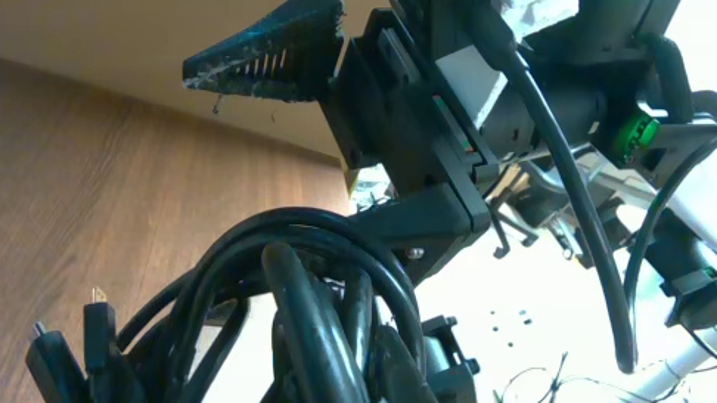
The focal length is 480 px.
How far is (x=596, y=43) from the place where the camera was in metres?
0.223

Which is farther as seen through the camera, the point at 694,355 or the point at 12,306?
the point at 694,355

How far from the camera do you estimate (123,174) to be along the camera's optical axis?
670mm

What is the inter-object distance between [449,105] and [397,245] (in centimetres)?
6.8

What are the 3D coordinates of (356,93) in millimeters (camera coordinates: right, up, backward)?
(-1, 55, -244)

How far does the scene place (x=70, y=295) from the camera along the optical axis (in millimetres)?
504

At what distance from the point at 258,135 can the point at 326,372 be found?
0.867 meters

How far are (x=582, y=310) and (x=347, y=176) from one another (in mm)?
587

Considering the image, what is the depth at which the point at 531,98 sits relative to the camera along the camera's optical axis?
150mm

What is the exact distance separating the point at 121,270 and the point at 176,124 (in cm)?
33.9

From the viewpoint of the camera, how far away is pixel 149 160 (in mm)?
719

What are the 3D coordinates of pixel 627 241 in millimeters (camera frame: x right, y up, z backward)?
(256, -38, -454)

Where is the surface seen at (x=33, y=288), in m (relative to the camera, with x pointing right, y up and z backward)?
(-0.333, -0.089, -0.492)

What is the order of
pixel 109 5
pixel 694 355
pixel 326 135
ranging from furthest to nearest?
pixel 694 355 > pixel 326 135 > pixel 109 5

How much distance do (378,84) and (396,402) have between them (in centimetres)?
18.2

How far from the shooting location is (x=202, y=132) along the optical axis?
0.832 m

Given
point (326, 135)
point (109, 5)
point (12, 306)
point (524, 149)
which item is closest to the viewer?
point (524, 149)

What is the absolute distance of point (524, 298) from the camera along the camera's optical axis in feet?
1.457

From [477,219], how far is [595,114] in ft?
0.438

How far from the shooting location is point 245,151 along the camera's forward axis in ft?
2.773

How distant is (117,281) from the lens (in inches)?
21.32

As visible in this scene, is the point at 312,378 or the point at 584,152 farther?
the point at 584,152

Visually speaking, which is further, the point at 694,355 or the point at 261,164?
the point at 694,355
